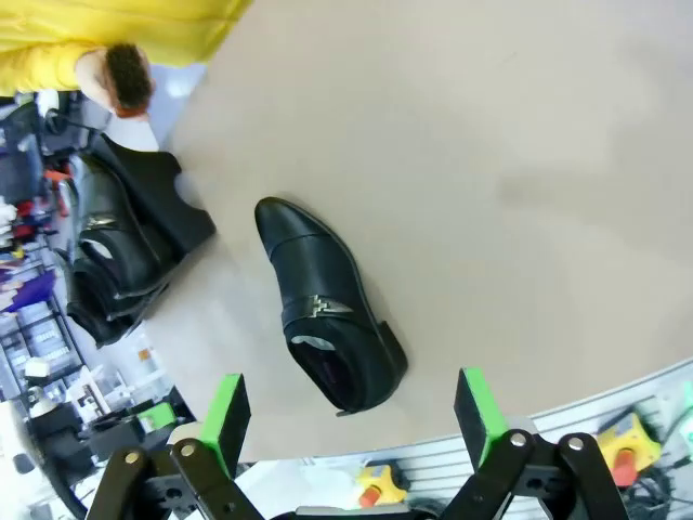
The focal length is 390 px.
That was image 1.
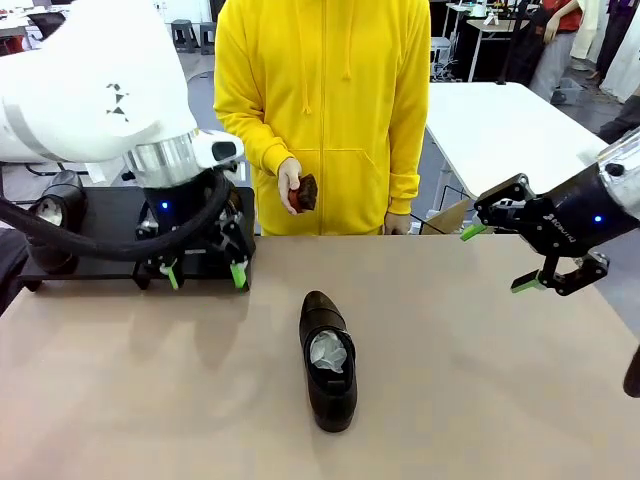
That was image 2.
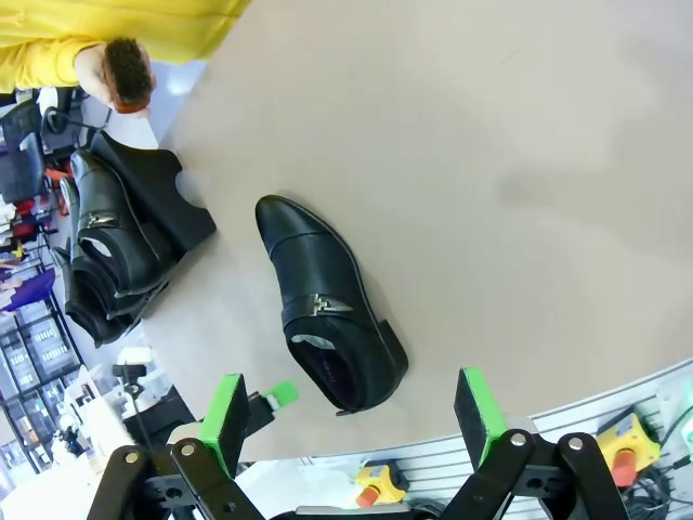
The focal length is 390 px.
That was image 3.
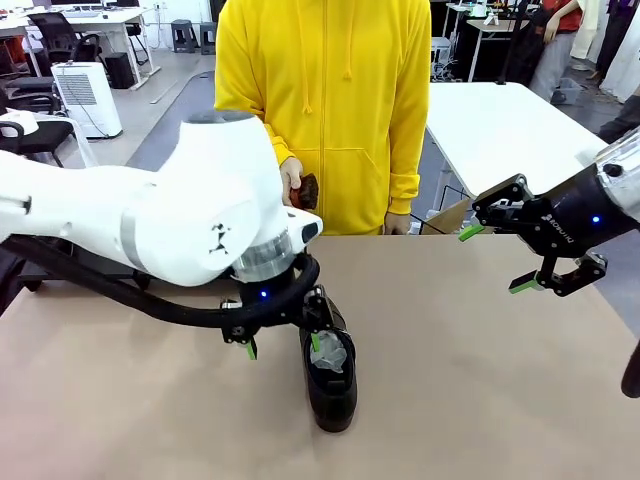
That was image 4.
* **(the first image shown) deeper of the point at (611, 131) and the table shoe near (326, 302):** The table shoe near (326, 302).
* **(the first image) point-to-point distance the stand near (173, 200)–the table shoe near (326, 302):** 309 mm.
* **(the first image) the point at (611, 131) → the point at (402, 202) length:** 216 mm.
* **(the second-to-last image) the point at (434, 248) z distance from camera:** 390 mm.
